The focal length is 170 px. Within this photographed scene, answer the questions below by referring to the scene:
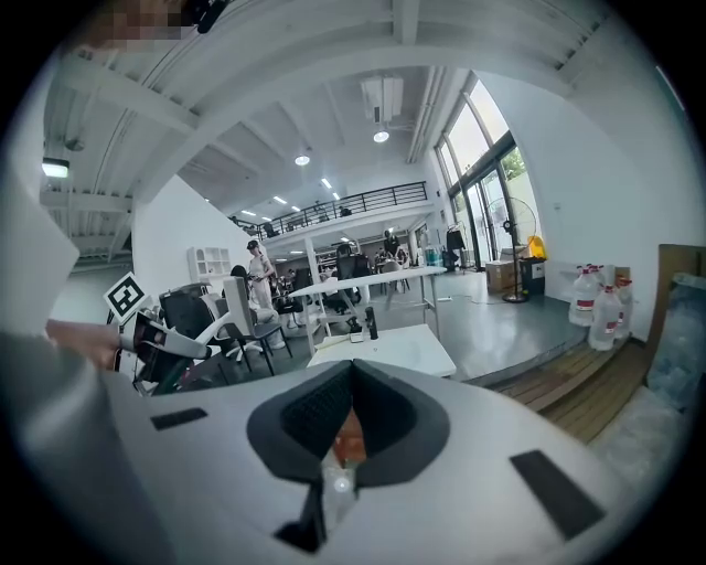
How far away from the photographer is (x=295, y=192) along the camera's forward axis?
247.79 inches

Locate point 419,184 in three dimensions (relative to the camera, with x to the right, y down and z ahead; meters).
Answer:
(2.664, -3.786, 5.825)

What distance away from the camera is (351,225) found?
6.204 metres

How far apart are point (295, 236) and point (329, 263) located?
70.99 inches

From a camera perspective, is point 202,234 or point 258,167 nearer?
point 202,234

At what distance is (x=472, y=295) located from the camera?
7.976ft

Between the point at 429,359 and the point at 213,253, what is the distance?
14.100 ft

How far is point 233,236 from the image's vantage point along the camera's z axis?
3754 mm

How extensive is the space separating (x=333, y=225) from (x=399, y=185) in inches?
119.74

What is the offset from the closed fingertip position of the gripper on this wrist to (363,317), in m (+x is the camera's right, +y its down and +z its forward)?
(0.101, 0.263, 1.294)

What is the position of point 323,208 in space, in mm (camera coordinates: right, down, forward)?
(-1191, -3000, 6544)

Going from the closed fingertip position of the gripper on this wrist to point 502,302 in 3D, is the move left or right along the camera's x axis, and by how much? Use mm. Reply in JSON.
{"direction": "right", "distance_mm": 2084}

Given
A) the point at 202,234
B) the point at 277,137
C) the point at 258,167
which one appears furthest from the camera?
the point at 258,167

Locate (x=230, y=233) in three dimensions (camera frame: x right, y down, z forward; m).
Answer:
(-3.161, -1.212, 3.659)

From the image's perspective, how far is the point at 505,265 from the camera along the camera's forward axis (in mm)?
2131

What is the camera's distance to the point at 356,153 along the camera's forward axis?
17.666ft

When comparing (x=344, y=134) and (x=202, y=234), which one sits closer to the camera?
(x=202, y=234)

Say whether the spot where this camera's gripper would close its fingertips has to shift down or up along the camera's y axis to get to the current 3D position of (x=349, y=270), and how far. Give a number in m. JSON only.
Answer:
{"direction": "up", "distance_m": 0.180}

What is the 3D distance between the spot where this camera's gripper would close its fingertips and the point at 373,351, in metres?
0.740

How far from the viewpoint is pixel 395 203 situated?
601.4 cm

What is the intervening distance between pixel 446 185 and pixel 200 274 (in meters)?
7.168

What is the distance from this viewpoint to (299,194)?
6376 mm

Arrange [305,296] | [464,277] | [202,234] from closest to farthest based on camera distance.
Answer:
[305,296] → [202,234] → [464,277]

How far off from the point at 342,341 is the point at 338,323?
5.423 ft

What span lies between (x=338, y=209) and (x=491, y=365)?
6895mm

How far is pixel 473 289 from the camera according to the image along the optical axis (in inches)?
105.64

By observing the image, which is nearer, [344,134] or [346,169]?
[344,134]
